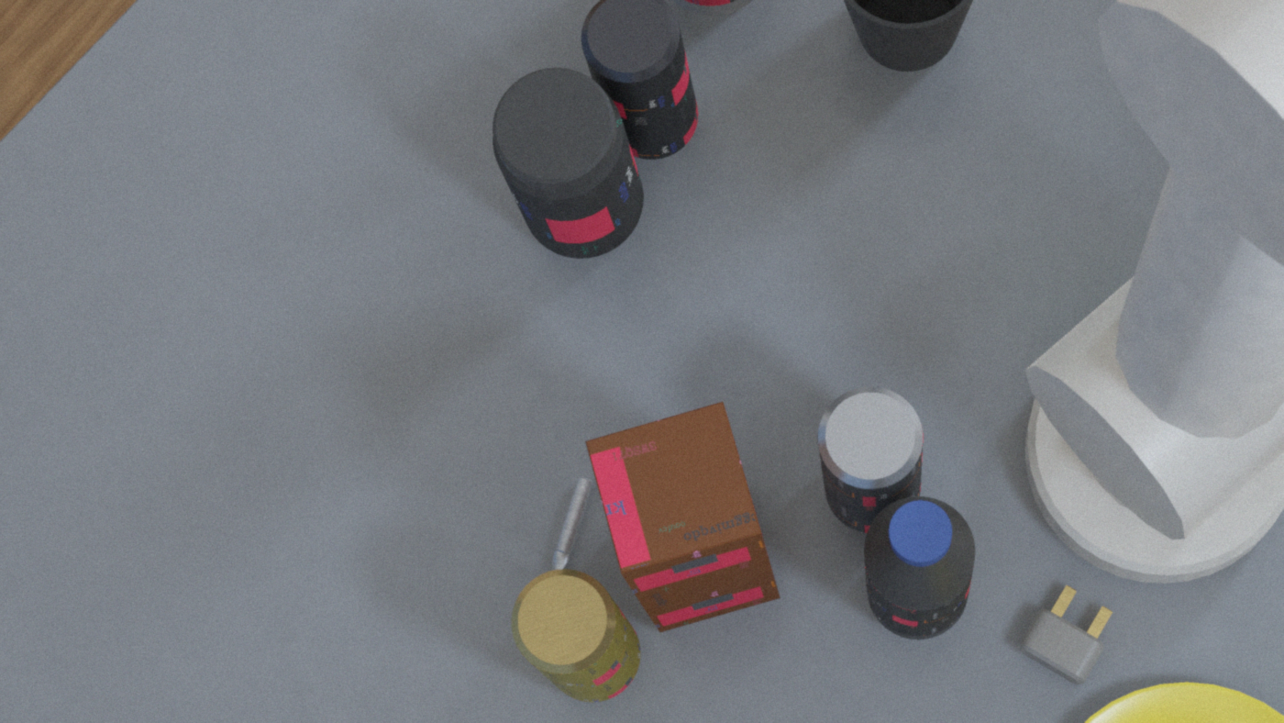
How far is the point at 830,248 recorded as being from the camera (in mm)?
1413

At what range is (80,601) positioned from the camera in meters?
1.41

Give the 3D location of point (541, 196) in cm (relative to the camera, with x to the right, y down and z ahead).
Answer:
(-5.3, -8.7, 131.5)

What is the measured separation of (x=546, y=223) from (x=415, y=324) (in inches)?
4.51

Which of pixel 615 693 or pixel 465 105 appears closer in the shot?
pixel 615 693

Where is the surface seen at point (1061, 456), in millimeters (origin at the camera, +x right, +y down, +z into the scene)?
(226, 51, 1335)

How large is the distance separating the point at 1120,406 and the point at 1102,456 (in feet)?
0.20

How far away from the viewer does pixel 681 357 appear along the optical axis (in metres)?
1.41

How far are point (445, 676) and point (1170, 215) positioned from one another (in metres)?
0.59

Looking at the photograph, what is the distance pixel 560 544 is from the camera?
1.38 m

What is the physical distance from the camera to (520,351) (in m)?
1.42

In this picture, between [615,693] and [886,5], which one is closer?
[615,693]

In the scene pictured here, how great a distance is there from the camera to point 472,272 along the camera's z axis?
143.1 centimetres

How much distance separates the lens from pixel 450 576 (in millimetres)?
1388

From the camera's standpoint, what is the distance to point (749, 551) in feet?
3.97

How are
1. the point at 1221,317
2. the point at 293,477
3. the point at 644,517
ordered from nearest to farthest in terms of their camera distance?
the point at 1221,317 < the point at 644,517 < the point at 293,477

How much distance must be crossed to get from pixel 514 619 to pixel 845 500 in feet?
0.61
